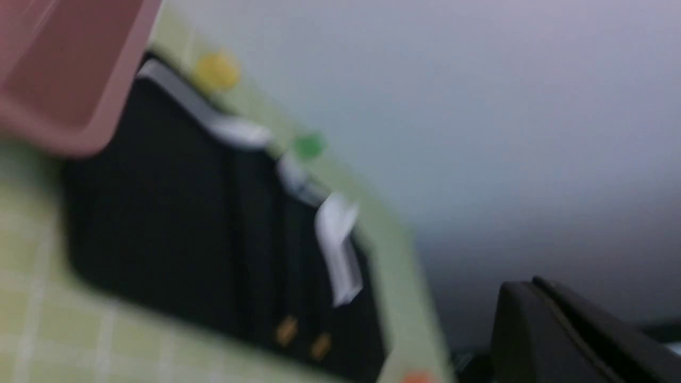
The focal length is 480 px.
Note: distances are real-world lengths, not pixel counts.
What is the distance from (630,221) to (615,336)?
1127mm

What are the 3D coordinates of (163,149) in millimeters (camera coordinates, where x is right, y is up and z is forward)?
(-164, 44, 440)

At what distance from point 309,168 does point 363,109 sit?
0.126 meters

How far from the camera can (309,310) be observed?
1.799 ft

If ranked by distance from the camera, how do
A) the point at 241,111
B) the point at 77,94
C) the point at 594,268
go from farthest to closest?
1. the point at 594,268
2. the point at 241,111
3. the point at 77,94

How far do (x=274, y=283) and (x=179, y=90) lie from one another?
221 millimetres

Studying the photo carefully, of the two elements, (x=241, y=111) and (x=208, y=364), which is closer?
(x=208, y=364)

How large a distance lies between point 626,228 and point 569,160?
1.061 ft

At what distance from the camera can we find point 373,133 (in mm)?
803

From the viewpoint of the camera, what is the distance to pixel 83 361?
29.3 cm

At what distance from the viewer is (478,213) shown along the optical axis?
39.82 inches

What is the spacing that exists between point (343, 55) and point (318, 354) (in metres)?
0.397

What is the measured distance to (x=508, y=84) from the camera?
0.733 m

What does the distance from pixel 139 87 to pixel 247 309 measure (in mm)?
226

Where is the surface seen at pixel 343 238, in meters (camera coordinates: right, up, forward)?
(0.001, -0.059, 0.688)

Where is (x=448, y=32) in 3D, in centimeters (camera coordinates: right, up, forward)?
(14.3, 22.3, 65.0)

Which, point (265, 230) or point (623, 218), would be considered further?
point (623, 218)

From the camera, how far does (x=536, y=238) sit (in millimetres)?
1098

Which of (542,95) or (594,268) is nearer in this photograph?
(542,95)

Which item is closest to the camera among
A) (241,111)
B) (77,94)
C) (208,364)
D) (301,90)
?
(77,94)

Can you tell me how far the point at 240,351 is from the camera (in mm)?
423

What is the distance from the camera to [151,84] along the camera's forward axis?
0.455m

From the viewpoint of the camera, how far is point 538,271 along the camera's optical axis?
4.073ft
